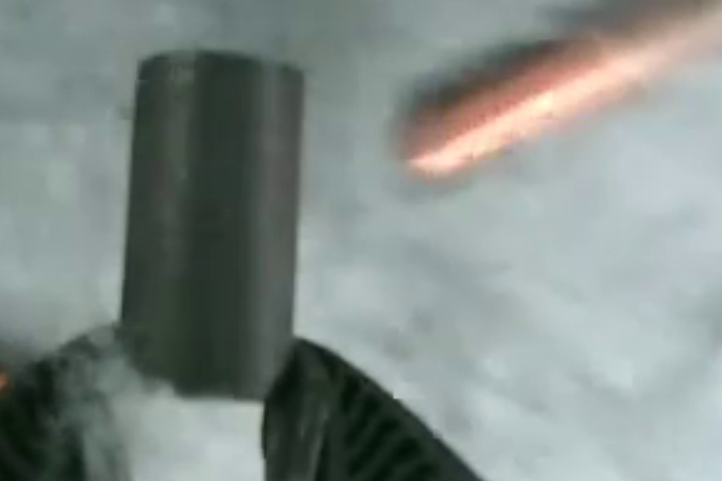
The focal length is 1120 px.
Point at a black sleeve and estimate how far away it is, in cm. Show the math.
Pixel: (210, 215)
Endpoints: (202, 398), (220, 54)
Span in pixels = √((220 - 202)² + (398 - 54)²) = 344 px
Real span ≈ 3.4 cm
Depth = focal length × real span / span in pixels = 1120 × 3.4 / 344 = 11.1 cm
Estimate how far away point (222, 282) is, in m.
0.111
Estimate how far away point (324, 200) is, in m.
0.148
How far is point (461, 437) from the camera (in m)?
0.154
